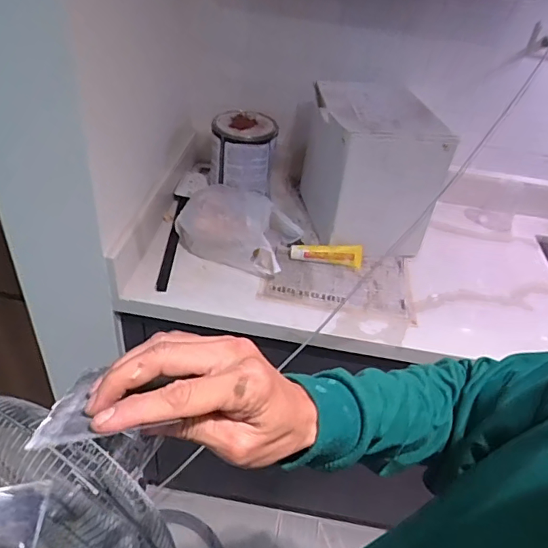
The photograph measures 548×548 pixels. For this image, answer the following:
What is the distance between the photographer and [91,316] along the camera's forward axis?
3.217 feet

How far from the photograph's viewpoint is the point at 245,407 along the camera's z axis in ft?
0.916

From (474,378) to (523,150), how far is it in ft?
3.384

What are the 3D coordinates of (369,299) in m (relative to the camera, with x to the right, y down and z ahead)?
(0.199, 0.053, 1.001)

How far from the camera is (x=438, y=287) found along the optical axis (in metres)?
1.062

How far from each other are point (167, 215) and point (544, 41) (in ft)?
3.318

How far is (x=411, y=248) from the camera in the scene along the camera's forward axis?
1.114 metres

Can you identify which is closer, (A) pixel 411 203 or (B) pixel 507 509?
(B) pixel 507 509

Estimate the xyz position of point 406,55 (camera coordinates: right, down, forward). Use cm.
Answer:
(32.6, -53.7, 117.9)

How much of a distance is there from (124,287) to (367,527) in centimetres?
105.0

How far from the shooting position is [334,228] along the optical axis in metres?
1.059

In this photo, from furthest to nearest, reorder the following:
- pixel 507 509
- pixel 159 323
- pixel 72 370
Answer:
1. pixel 72 370
2. pixel 159 323
3. pixel 507 509

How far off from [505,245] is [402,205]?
0.374 metres

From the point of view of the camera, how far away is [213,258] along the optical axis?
1034 mm

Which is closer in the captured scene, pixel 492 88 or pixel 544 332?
pixel 544 332

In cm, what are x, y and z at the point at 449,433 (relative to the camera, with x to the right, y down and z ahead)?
(15.3, 14.0, 41.9)

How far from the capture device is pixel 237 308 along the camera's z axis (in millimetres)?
944

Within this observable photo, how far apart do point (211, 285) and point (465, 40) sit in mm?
818

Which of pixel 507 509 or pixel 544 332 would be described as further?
pixel 544 332

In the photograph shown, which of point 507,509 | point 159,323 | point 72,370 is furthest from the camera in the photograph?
point 72,370

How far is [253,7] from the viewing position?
1.109 m

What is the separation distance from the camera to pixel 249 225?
41.76 inches

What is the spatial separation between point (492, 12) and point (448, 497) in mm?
1030
